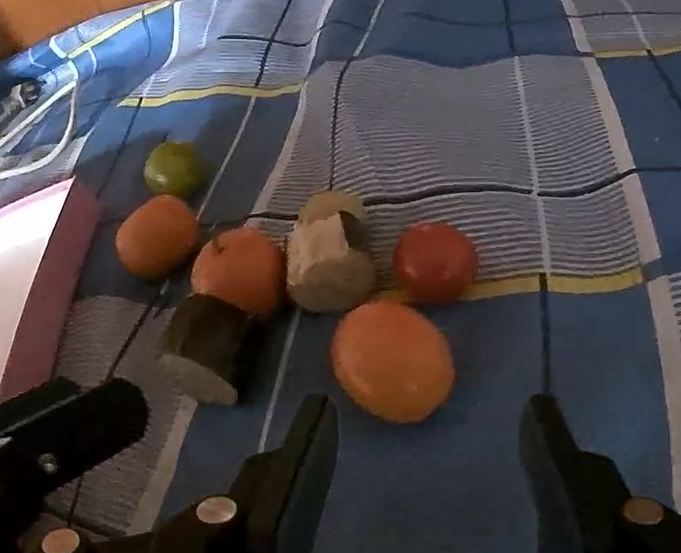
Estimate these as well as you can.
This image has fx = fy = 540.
In terms of depth, which comes first from the camera: the spot at pixel (235, 369) or the spot at pixel (545, 71)? Answer: spot at pixel (235, 369)
I need to know: is the spot at pixel (283, 198) nearer the camera than the spot at pixel (195, 533) is? Answer: Nope
I want to know how far the spot at pixel (344, 179) is from the camera. Measure in millimeters. Answer: 243
Give the depth of the spot at pixel (635, 169) relative to the camera. Measure in millimeters. Answer: 191
Does the spot at pixel (397, 249) lie beyond 250 mm of the camera? Answer: Nope
